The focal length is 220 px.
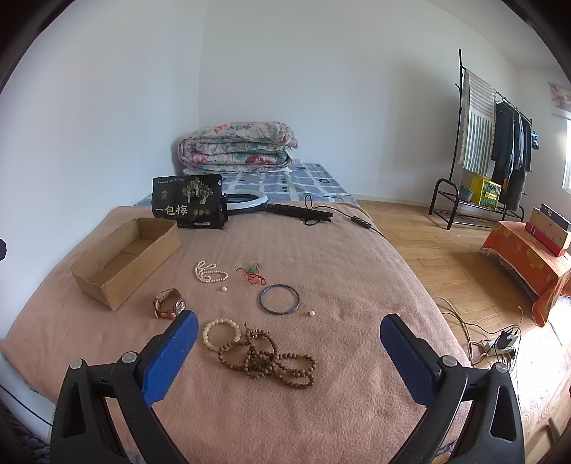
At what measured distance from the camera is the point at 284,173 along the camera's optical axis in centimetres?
129.9

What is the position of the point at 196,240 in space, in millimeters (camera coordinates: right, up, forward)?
(-232, 16, 540)

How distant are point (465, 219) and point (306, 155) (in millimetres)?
1798

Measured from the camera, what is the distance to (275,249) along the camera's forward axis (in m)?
0.516

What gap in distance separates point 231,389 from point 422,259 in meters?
1.238

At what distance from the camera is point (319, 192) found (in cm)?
99.5

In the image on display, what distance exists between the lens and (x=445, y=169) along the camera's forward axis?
1.751 m

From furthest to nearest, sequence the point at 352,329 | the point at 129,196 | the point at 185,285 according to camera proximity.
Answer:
the point at 129,196, the point at 185,285, the point at 352,329

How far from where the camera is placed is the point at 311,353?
0.282 m

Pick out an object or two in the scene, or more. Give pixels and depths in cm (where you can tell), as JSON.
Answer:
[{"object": "pale bead bracelet", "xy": [222, 332]}, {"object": "ring light", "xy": [246, 198]}, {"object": "orange-covered stand", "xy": [528, 257]}, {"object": "brown-strap watch", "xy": [168, 303], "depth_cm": 34.1}, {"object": "empty cardboard box", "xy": [125, 261]}, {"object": "clothes rack", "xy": [496, 143]}]

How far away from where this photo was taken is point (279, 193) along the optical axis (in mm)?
930

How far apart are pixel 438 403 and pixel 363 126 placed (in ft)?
6.500

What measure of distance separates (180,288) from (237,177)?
0.937 m

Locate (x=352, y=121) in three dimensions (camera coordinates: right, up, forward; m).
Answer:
(0.561, 1.047, 1.569)

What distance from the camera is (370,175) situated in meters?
1.820

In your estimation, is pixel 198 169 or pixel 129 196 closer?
pixel 129 196

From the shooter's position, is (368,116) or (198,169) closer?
(198,169)

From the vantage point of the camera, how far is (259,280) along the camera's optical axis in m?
0.414
